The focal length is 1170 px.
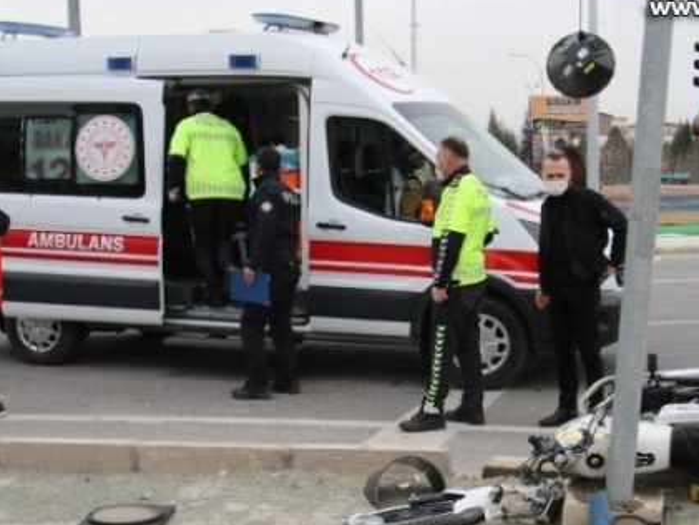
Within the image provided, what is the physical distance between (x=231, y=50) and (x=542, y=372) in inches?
140

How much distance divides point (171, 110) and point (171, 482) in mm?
4265

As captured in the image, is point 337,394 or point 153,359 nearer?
point 337,394

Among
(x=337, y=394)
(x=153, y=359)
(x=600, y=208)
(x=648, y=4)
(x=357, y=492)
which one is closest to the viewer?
(x=648, y=4)

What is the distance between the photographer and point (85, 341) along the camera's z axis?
11219 millimetres

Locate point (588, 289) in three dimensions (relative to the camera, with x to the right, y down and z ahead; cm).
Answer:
(152, 17, 737)

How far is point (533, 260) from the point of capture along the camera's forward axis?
837 cm

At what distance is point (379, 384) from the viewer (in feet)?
30.3

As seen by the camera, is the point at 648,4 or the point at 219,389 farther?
the point at 219,389

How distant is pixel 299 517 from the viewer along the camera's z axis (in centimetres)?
549

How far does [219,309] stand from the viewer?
9578 millimetres

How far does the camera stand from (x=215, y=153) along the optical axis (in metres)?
9.18

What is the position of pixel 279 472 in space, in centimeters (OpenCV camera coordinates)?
(-37, 110, 614)

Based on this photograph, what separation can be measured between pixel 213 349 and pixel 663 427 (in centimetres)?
623

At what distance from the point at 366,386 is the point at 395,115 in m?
2.12

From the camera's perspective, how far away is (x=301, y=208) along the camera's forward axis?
28.8 feet

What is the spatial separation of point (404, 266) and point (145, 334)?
3.69 m

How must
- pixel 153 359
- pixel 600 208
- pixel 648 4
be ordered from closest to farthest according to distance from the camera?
1. pixel 648 4
2. pixel 600 208
3. pixel 153 359

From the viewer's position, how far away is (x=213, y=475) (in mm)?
6174

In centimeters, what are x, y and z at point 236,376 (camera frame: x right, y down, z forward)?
(-94, 95, 976)

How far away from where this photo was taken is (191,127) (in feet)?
30.0

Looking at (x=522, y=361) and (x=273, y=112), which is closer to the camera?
(x=522, y=361)

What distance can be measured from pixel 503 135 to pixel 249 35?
47.3 metres
